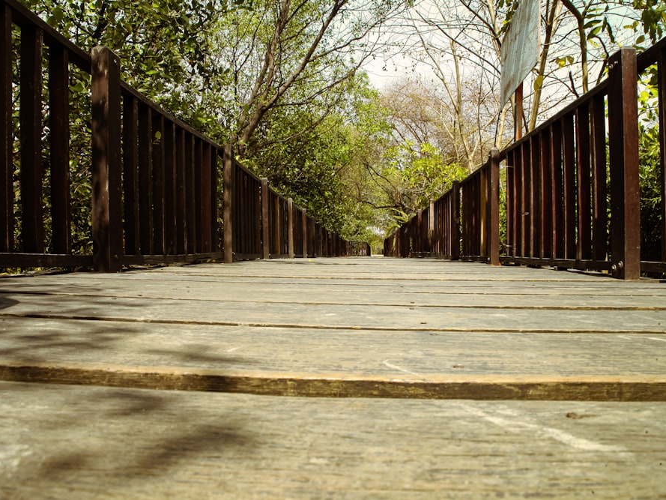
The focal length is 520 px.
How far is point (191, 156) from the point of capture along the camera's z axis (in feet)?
13.9

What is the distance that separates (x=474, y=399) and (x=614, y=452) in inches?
8.0

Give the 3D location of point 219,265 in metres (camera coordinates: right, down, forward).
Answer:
(-0.98, 0.14, 4.51)

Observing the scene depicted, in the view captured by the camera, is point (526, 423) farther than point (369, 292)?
No

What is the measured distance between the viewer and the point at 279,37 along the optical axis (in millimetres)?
10974

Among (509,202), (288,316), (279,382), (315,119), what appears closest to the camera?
(279,382)

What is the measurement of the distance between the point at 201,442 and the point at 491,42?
10.4 metres

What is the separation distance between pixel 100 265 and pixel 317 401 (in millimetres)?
2322

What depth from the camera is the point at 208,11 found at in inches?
261

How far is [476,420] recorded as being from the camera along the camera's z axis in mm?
674

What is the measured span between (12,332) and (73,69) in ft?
12.7

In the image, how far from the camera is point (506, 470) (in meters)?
0.55

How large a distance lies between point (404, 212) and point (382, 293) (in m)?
24.5

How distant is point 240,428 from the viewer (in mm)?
650

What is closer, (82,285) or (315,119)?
(82,285)

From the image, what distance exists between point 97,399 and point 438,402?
1.60 feet

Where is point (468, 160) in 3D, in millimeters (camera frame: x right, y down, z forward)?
(3357, -2223, 12699)

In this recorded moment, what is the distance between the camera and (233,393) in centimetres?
78

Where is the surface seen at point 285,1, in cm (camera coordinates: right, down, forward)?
(-97, -513, 1073)

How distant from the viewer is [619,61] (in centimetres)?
255

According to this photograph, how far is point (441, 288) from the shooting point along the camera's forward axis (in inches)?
91.4

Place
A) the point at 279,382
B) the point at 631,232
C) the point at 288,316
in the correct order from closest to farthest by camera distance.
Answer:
the point at 279,382 < the point at 288,316 < the point at 631,232

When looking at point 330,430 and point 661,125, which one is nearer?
point 330,430
